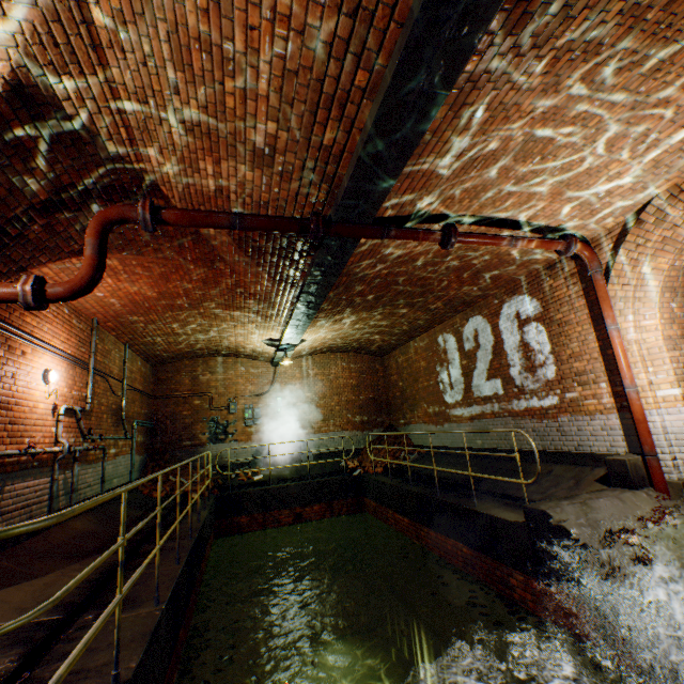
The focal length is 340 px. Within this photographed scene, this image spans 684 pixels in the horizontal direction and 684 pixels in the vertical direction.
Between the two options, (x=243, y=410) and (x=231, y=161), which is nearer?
(x=231, y=161)

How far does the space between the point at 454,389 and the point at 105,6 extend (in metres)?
10.1

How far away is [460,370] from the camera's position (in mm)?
9977

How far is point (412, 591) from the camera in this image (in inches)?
330

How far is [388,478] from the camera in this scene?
1012 centimetres

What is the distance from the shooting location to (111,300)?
23.3ft

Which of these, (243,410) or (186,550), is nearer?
(186,550)

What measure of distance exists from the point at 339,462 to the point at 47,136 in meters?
12.3

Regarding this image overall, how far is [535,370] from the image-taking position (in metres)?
7.42

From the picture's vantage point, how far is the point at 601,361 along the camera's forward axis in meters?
6.07

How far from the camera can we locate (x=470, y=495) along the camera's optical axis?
6961mm

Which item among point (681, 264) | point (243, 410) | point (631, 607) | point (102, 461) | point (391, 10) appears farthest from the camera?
point (243, 410)

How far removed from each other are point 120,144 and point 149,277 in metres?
3.36

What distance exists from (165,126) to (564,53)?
3.89m

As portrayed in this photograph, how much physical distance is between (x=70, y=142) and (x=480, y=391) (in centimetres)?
923

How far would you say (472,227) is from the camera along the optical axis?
6.02 metres

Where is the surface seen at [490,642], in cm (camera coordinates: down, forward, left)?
(505, 574, -248)

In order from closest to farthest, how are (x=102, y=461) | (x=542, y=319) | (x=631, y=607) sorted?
(x=631, y=607)
(x=542, y=319)
(x=102, y=461)

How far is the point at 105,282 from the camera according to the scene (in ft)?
20.9

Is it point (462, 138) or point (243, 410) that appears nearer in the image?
point (462, 138)

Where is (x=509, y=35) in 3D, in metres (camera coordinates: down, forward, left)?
(-2.47, 2.76, -1.35)

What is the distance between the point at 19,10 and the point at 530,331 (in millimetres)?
8488

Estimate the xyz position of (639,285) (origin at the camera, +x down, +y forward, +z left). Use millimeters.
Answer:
(-897, 5469, -4760)
